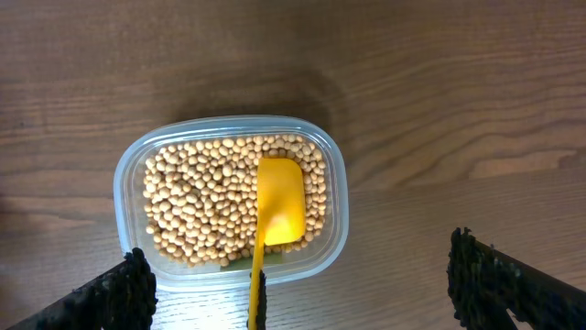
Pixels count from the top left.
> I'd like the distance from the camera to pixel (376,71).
The camera's distance to pixel (376,71) comes out to 11.2 inches.
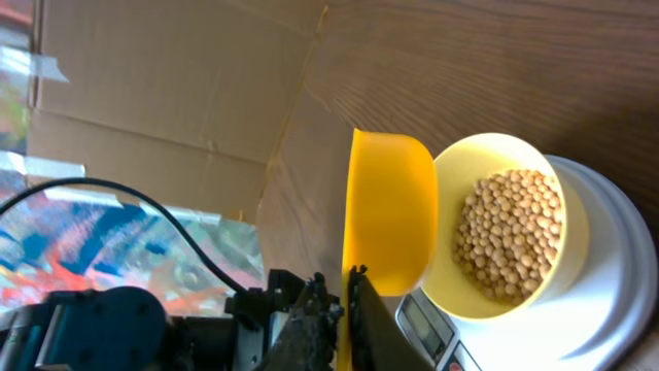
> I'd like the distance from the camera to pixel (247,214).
The camera's distance to pixel (247,214) comes out to 42.5 inches.
